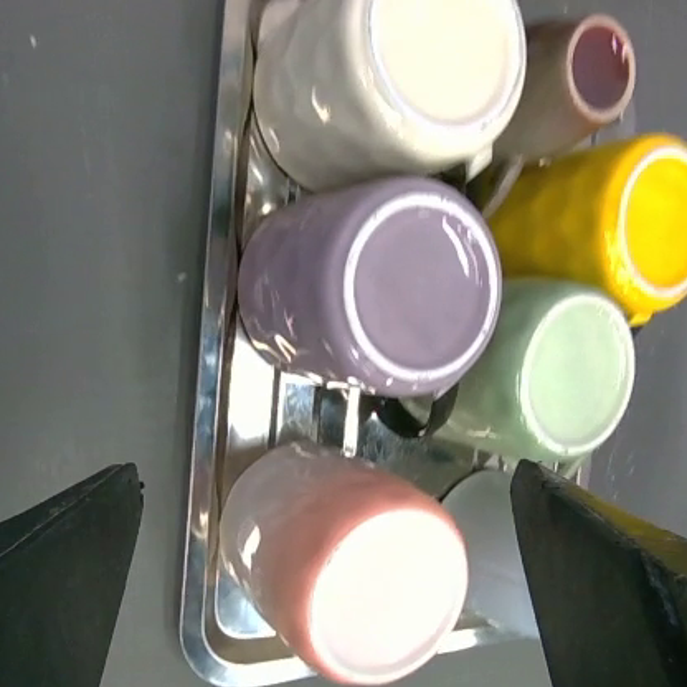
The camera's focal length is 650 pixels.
Q1. if the hand moves 40 centimetres straight ahead, does it still fall short of the yellow mug located at x=613, y=218
A1. nope

Q2. if the hand moves 26 centimetres straight ahead, does it still fall short of the silver tray located at x=253, y=408
A2. nope

Q3. For alignment with the yellow mug located at x=613, y=218, is a rightward move of the end effector required?
A3. yep

Q4. Which side of the fingers is the silver tray located at x=253, y=408 on, and how far over? Reply in plain English.
A4. With respect to the gripper tips, the lateral displacement of the silver tray located at x=253, y=408 is 3.4 centimetres left.

